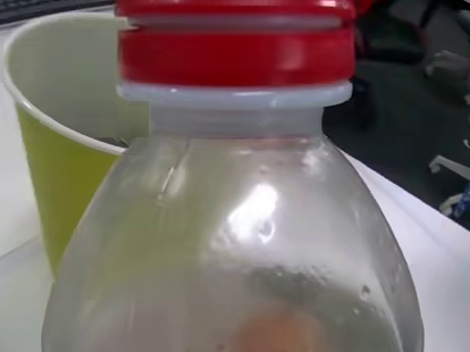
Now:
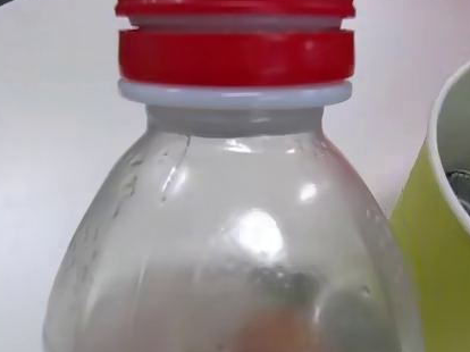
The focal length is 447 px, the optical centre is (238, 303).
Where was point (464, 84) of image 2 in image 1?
[58, 34]
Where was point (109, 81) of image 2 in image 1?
out of view
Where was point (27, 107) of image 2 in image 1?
out of view
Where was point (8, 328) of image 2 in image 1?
out of view
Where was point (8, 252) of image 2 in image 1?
out of view
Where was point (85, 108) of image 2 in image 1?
out of view
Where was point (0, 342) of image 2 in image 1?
out of view
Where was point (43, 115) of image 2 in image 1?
out of view
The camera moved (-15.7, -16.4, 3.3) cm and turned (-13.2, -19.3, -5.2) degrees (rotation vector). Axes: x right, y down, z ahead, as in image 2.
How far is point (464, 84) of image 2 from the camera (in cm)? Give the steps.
Match in image 1: (58, 34)
Lens distortion: small
Corrected for the turn = (58, 34) rotated by (13.2, 19.3, 5.2) degrees = (233, -115)
Disparity in x = 233 - 464 = -231 px
Pixels from centre = 233 - 238 = -5 px
Depth = (focal length * move right - pixels from centre * move ahead) / disparity = (447 * (-15.7) - (-5) * 3.3) / (-231) = (-7017.9 - (-16.5)) / (-231) = -7001.4 / (-231) = 30.3 cm
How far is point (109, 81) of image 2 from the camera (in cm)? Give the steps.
Match in image 1: out of view, so can't triangulate
Estimated depth ~ 50.9 cm
